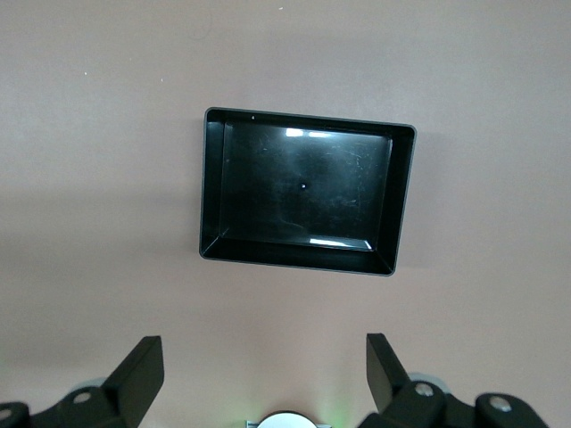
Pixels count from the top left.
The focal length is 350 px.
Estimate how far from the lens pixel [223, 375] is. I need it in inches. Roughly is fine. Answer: 28in
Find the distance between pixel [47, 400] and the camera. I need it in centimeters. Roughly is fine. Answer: 75cm
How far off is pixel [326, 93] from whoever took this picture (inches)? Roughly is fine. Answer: 24in
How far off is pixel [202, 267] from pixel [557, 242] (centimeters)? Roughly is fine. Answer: 67cm
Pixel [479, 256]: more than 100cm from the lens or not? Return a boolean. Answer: false
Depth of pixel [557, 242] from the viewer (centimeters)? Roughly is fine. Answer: 63cm
